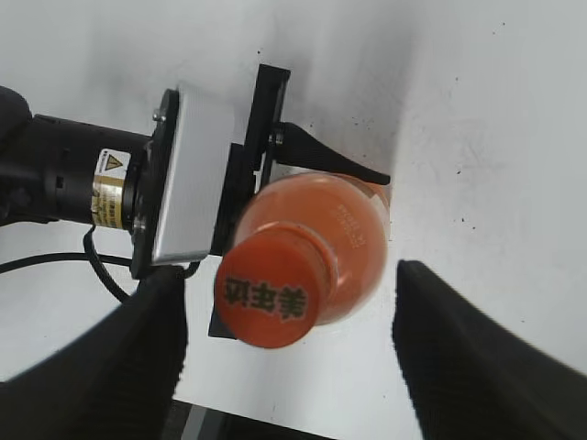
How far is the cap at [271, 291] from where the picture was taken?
Roughly 11.1 cm.
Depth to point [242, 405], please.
Roughly 37.8 cm.
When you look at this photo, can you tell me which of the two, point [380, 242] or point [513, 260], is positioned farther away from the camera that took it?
Point [513, 260].
